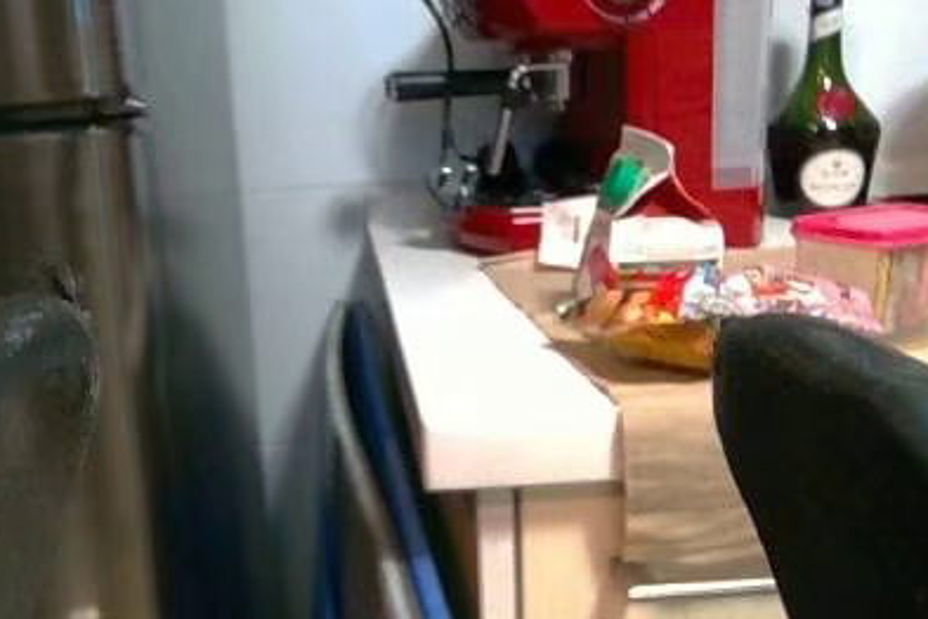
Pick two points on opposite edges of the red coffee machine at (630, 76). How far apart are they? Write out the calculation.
Real span ≈ 28.5 cm
Edge pixels: (445, 67), (764, 83)
Span in the image = √((764 - 445)² + (83 - 67)²) = 319 px
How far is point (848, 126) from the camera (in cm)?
85.0
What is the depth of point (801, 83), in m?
0.871
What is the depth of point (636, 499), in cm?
43.6
